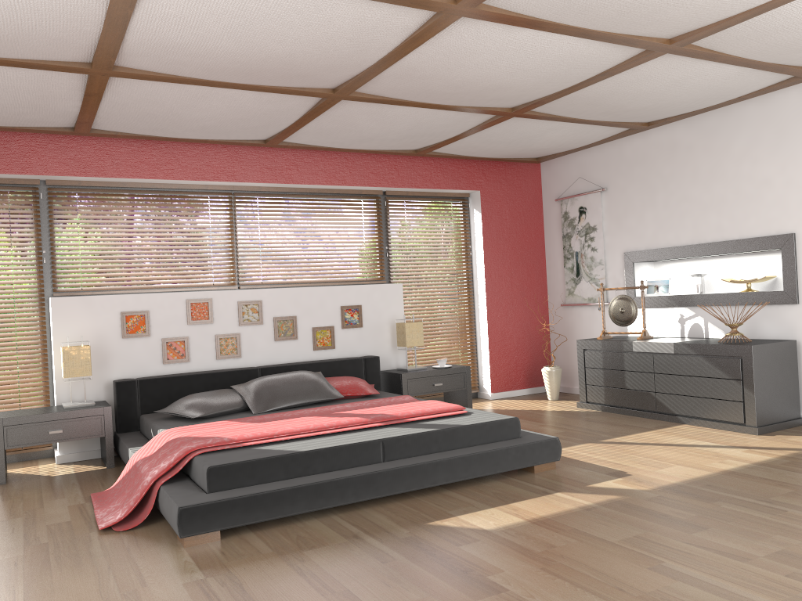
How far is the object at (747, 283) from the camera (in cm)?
545.4
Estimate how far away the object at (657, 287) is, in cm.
621.1
